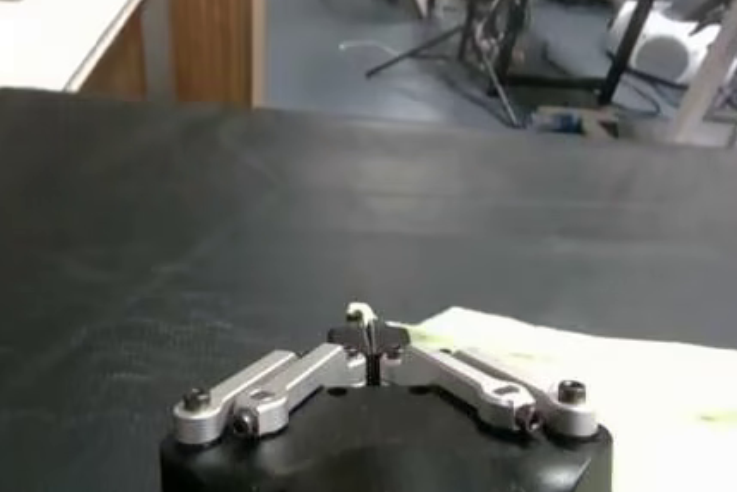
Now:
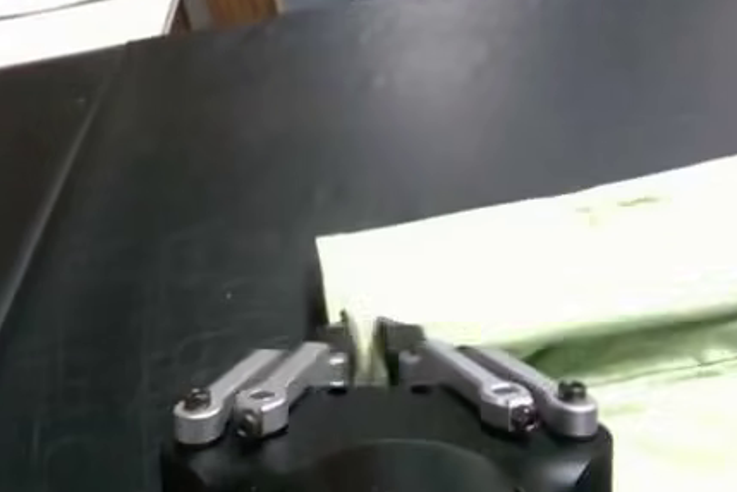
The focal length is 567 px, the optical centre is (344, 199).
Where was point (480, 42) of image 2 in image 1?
[550, 264]
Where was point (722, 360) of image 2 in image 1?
out of view
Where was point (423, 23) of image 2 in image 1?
[462, 195]
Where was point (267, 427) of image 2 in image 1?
moved
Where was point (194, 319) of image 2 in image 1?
out of view
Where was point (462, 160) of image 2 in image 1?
out of view
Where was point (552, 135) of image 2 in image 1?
out of view
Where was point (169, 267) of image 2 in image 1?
out of view
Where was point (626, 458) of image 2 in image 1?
out of view
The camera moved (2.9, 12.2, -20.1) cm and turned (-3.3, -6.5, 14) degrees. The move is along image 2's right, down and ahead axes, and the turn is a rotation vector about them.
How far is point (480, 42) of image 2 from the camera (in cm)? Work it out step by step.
In image 1: (550, 264)
Lens distortion: small
With the camera's turn undone = (550, 264) rotated by (3.3, 6.5, -14) degrees = (631, 172)
Parallax in x = 631 - 480 = 151 px
Pixels from centre = 631 - 344 = 287 px
Depth = (focal length * move right - pixels from centre * move ahead) / parallax = (567 * 2.9 - 287 * (-20.1)) / 151 = (1644.3 - (-5768.7)) / 151 = 7413 / 151 = 49.1 cm
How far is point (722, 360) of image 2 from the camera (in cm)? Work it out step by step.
In image 1: out of view, so can't triangulate
Estimated depth ≈ 24.9 cm
